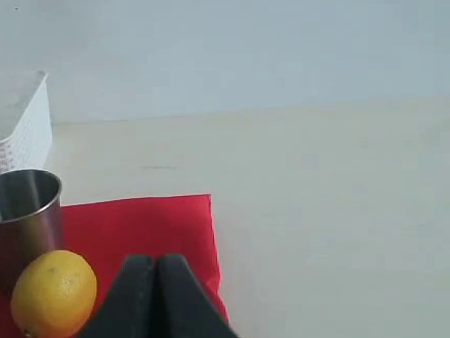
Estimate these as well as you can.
Lining the jaws up with the lemon requires a translation of 64mm to the left and 139mm down.
The cup lies to the gripper's left.
Projected onto the approach axis, the distance from the fingertips to the cup comes to 296mm.
